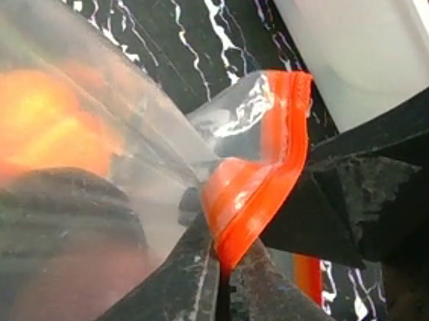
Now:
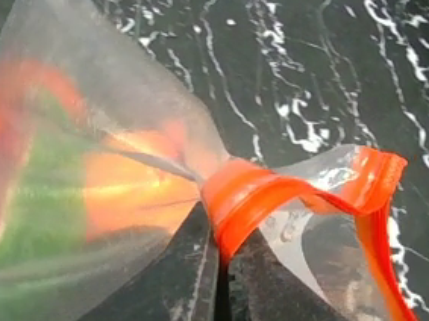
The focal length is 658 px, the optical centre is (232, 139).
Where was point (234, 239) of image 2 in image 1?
on the gripper
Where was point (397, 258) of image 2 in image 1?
hidden
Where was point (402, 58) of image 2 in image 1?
out of view
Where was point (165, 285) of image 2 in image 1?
on the gripper
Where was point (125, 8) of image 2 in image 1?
out of view
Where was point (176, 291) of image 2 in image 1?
on the gripper
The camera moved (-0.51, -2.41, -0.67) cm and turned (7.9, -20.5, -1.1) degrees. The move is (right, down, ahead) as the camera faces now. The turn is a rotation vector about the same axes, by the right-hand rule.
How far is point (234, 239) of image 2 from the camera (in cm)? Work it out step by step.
Match in image 1: it moves with the camera, so can't triangulate
Depth: about 11.9 cm
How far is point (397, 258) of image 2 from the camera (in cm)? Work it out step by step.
Match in image 1: hidden, so can't triangulate
Depth: about 45.5 cm
